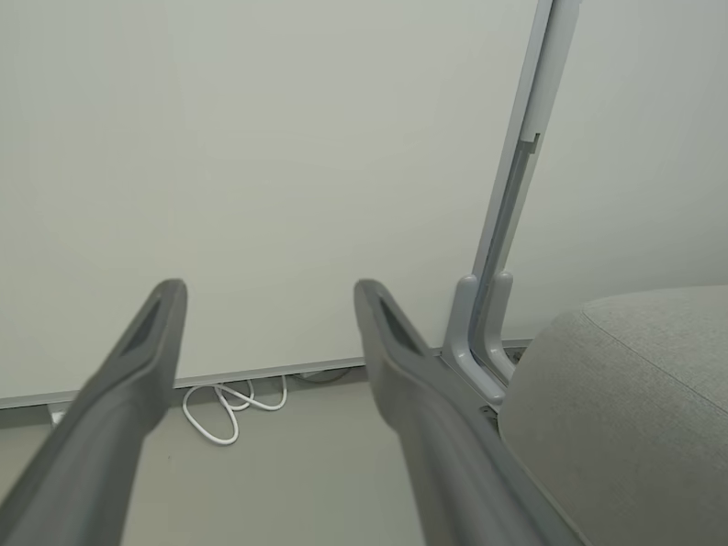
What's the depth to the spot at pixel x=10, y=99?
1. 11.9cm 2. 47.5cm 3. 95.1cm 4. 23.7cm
2.
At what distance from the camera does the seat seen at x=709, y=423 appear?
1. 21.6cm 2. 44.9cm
2.
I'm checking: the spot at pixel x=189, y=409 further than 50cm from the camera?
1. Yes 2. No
1.
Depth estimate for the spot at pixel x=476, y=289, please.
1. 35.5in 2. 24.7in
1.
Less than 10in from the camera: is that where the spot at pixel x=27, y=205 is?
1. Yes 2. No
2.
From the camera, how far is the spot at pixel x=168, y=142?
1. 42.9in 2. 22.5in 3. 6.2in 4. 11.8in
2.
